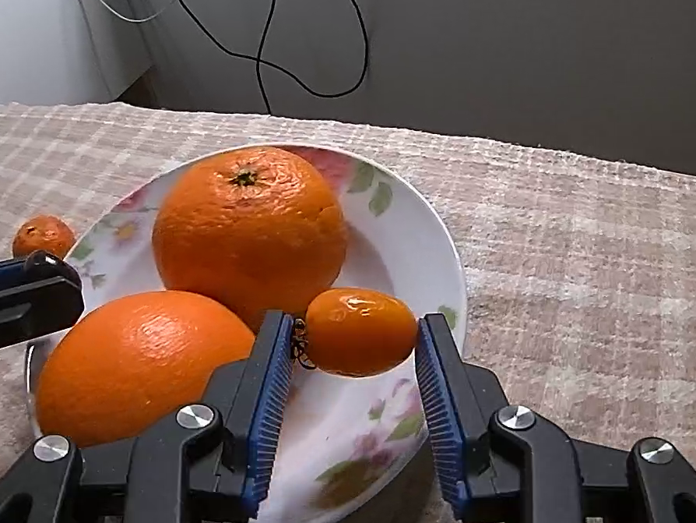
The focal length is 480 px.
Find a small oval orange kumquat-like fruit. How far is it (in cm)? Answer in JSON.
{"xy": [362, 331], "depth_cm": 11.1}
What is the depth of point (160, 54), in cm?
69.3
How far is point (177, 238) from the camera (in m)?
0.16
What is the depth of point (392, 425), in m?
0.13
